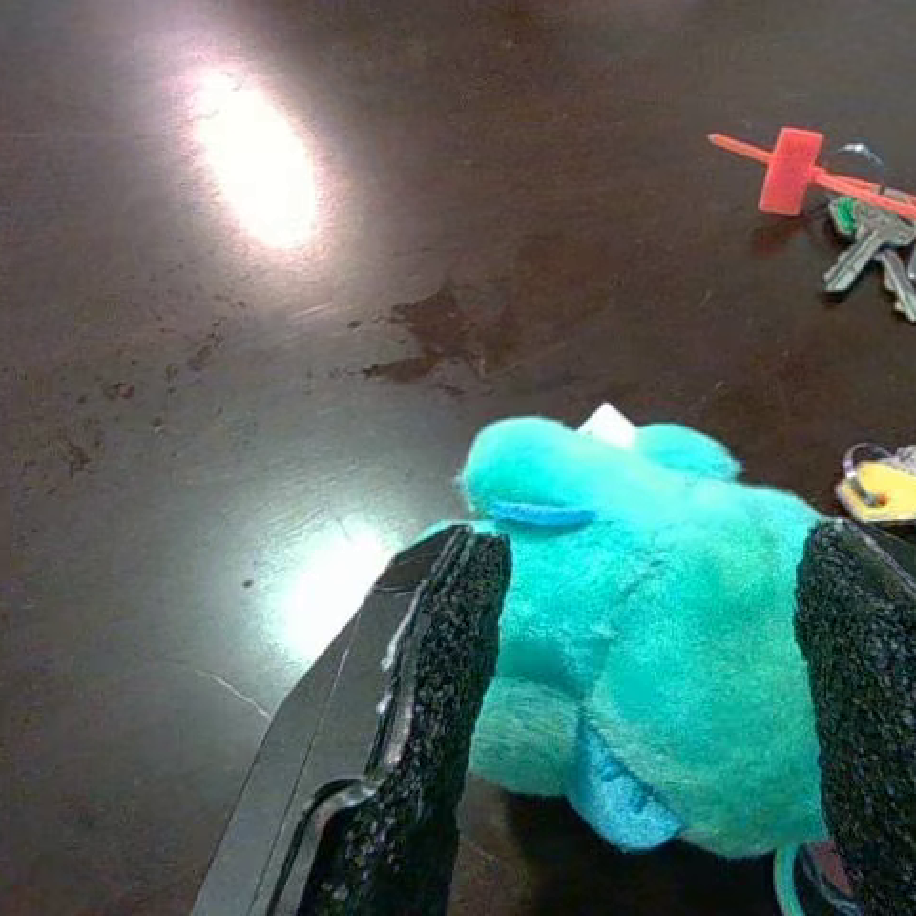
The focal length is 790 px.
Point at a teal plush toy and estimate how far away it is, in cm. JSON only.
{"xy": [645, 701], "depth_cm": 12.3}
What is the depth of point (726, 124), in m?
0.26
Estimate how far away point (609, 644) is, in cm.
12.7
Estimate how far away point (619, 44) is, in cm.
27.8
